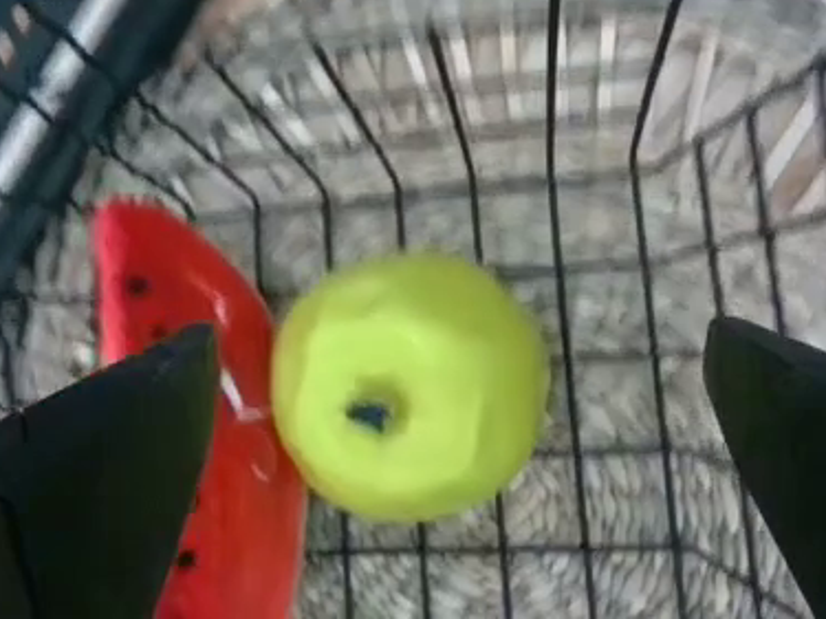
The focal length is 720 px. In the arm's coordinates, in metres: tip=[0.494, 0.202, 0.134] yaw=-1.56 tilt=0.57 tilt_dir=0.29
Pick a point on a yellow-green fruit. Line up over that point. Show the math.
Yellow-green fruit: pixel (413, 373)
Going straight down, the gripper lands at: (487, 359)
Error right in the picture ≈ -0.017 m
Error up in the picture ≈ -0.003 m
Picture right, in the arm's axes = (cos(yaw), sin(yaw)) = (cos(-1.56), sin(-1.56)) = (0.011, -1.000)
Picture up, in the arm's axes = (-sin(yaw), cos(yaw)) = (1.000, 0.011)
Move = error right × picture right + error up × picture up = -0.017 × (0.011, -1.000) + (-0.003) × (1.000, 0.011) = (-0.003, 0.017) m
New position = tip + move = (0.494, 0.202) + (-0.003, 0.017) = (0.491, 0.219) m
Distance to move = √((-0.003)² + 0.017²) = 0.017 m
Lined up to begin with (within 0.02 m)? 0.017 < 0.02, so yes
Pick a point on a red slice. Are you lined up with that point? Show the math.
Red slice: pixel (172, 287)
Going straight down, the gripper lands at: (487, 359)
Error right in the picture ≈ -0.088 m
Error up in the picture ≈ 0.020 m
Picture right, in the arm's axes = (cos(yaw), sin(yaw)) = (cos(-1.56), sin(-1.56)) = (0.011, -1.000)
Picture up, in the arm's axes = (-sin(yaw), cos(yaw)) = (1.000, 0.011)
Move = error right × picture right + error up × picture up = -0.088 × (0.011, -1.000) + 0.020 × (1.000, 0.011) = (0.019, 0.088) m
New position = tip + move = (0.494, 0.202) + (0.019, 0.088) = (0.513, 0.290) m
Distance to move = √(0.019² + 0.088²) = 0.090 m
Lined up (within 0.02 m)? 0.090 ≥ 0.02, so no
